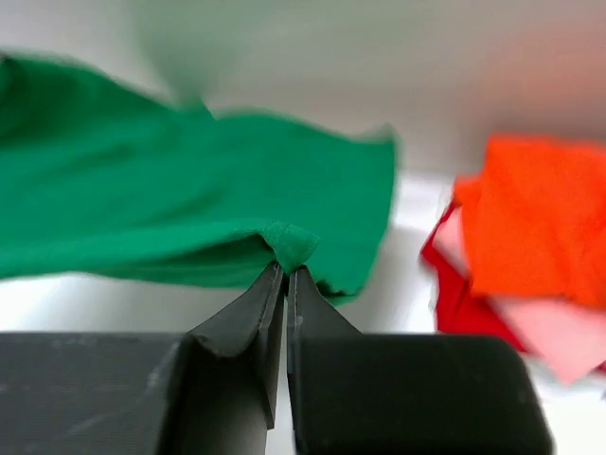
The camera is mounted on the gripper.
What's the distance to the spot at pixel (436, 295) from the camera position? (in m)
About 0.491 m
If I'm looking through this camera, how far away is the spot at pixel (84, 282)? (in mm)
About 680 mm
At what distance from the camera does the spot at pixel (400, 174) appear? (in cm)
About 62.0 cm
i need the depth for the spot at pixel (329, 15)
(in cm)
About 42.7 cm
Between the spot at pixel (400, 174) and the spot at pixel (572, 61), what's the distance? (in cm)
About 27.2 cm
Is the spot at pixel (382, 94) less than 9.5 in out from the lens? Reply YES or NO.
NO
